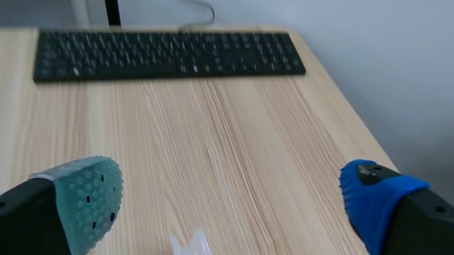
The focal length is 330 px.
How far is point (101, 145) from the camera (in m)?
0.400
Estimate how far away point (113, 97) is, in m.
0.457
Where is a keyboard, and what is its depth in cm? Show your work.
Pixel: (165, 52)
Edges: (35, 56), (298, 56)
Apparent size = 298 − 35 = 263 px
Actual size ≈ 40.9 cm
Depth = focal length × actual size ÷ apparent size = 330 × 40.9 ÷ 263 = 51.3 cm
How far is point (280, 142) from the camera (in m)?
0.457
